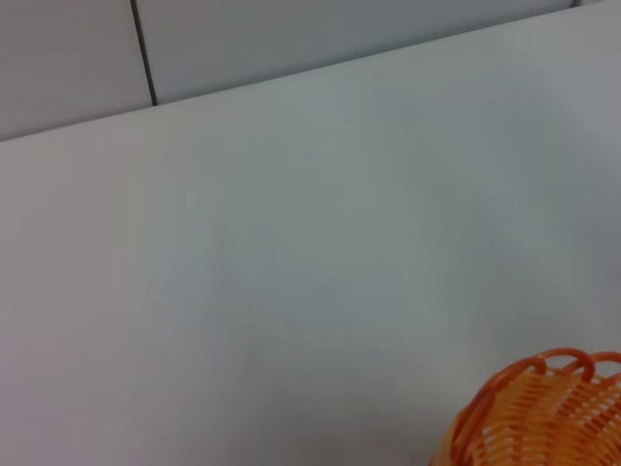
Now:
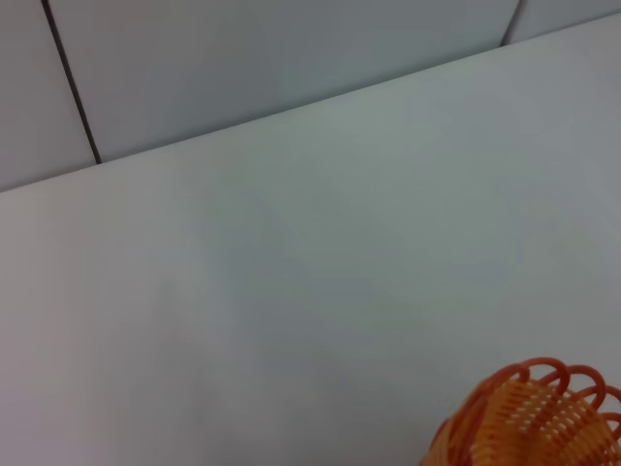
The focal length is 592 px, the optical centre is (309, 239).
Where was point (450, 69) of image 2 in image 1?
[519, 28]
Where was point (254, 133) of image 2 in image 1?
[314, 84]
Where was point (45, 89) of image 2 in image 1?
[109, 24]
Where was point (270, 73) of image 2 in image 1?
[334, 21]
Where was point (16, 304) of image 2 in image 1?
[72, 240]
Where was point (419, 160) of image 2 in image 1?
[483, 120]
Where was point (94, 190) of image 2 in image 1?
[151, 133]
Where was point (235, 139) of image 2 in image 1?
[294, 89]
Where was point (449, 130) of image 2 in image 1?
[516, 91]
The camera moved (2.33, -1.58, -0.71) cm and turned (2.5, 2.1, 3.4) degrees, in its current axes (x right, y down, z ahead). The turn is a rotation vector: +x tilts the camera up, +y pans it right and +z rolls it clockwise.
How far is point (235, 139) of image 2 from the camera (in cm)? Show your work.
Same point in image 1: (294, 89)
Lens distortion: small
Without the rotation = (294, 89) rotated by (-2.5, -2.1, -3.4) degrees = (264, 118)
Disparity in x = 264 - 235 = 29 px
Pixels from centre = 264 - 309 = -45 px
Depth = (focal length × move right - pixels from centre × move ahead) / disparity = (592 × 2.33 - (-45) × (-0.71)) / 29 = (1379.36 - 31.95) / 29 = 1347.41 / 29 = 46.5 cm
